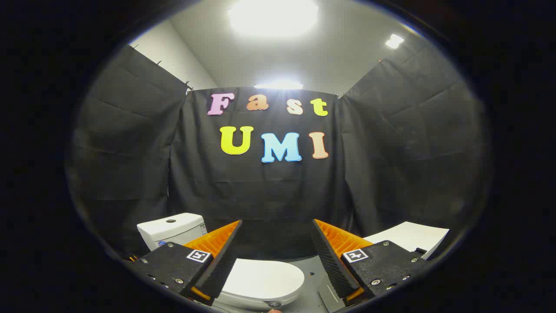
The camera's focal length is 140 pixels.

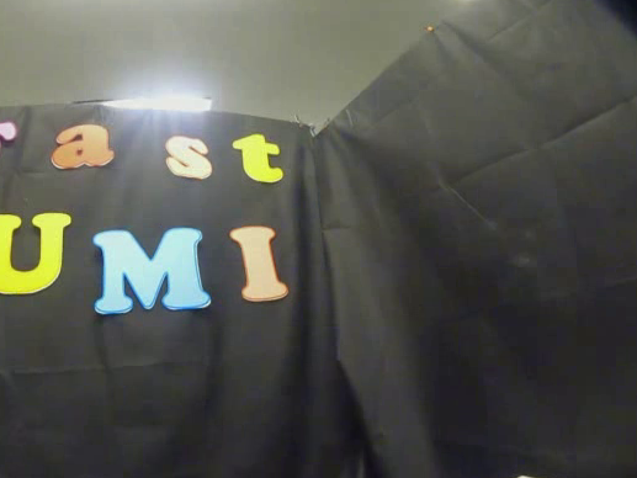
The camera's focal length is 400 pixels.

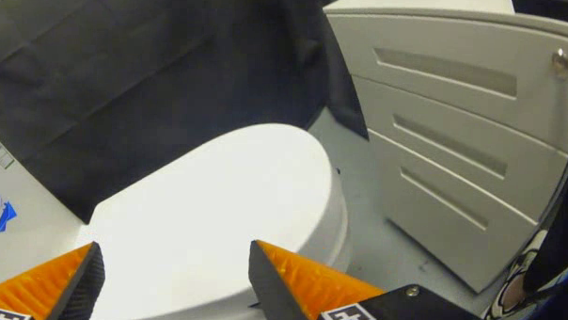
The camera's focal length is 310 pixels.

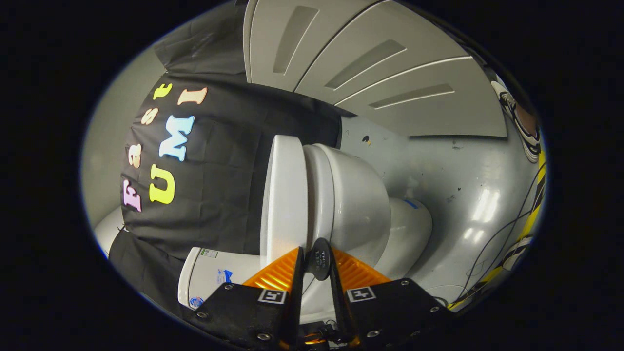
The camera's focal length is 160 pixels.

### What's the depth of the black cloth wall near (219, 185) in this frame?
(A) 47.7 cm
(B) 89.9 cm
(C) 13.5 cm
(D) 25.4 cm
(B) 89.9 cm

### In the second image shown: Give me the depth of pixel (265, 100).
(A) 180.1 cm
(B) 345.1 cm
(B) 345.1 cm

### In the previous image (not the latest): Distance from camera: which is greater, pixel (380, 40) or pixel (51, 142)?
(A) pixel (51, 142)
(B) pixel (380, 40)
(A) pixel (51, 142)

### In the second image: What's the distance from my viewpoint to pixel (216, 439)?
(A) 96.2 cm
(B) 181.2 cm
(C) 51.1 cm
(A) 96.2 cm

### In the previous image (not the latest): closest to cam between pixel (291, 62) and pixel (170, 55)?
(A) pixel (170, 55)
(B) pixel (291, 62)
(A) pixel (170, 55)

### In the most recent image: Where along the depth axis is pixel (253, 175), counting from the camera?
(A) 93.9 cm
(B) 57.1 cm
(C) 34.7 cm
(A) 93.9 cm

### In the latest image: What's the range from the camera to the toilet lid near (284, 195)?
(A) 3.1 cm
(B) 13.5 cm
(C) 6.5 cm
(B) 13.5 cm

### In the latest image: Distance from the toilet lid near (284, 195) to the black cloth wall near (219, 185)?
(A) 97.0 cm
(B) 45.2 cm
(A) 97.0 cm

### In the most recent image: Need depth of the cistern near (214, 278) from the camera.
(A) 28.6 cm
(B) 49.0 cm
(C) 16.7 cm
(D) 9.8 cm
(A) 28.6 cm

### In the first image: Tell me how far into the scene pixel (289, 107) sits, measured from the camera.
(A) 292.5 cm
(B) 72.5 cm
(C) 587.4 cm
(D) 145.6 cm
(D) 145.6 cm

